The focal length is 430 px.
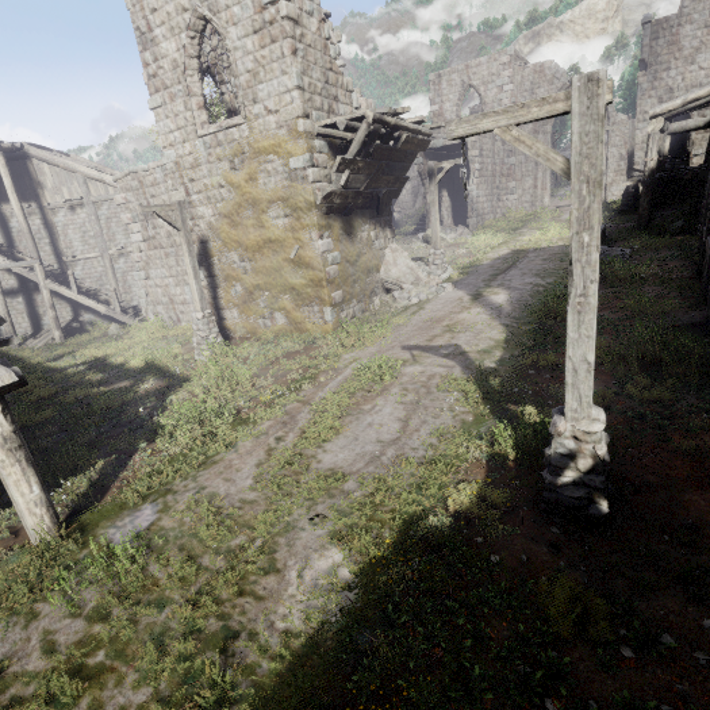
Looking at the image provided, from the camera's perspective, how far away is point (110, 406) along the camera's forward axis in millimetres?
11902

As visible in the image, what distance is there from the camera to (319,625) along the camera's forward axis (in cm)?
431

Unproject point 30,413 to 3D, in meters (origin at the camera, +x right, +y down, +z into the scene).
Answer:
(-9.10, 1.64, 11.78)

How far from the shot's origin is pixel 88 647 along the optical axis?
4.34m

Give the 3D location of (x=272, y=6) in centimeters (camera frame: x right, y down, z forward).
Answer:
(-227, -948, 1188)

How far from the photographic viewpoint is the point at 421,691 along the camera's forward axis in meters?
3.69

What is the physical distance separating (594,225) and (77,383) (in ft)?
53.6

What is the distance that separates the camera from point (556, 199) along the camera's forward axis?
3421 centimetres

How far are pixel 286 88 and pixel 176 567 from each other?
12.5 metres

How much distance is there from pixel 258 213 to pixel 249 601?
1220 cm

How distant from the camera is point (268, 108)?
12889mm

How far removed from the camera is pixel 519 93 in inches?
1199

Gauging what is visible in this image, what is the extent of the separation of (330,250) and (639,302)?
892cm

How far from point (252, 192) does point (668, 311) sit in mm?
12431

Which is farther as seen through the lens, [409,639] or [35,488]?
[35,488]

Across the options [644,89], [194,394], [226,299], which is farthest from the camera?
[644,89]

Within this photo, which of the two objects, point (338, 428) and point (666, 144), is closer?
point (338, 428)

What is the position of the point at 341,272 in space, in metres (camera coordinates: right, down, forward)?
(-0.48, -2.79, 14.75)

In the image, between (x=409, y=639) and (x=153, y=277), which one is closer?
(x=409, y=639)

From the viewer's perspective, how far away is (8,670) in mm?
4271

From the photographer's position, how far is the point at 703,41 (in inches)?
998

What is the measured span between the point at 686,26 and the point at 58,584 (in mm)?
37087

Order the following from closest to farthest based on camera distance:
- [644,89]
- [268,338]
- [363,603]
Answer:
[363,603], [268,338], [644,89]
